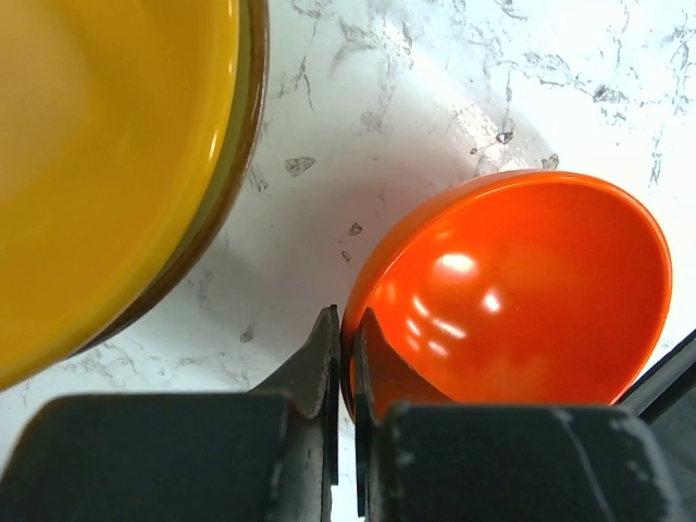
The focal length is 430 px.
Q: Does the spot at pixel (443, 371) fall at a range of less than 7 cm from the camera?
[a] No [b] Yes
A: a
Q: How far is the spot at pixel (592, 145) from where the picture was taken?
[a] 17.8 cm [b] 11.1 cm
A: a
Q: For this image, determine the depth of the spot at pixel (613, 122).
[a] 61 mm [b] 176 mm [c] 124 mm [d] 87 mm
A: b
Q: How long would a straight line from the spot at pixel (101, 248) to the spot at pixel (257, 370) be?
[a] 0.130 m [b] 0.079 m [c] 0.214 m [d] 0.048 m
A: a
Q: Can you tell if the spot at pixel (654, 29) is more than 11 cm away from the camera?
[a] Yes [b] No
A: a
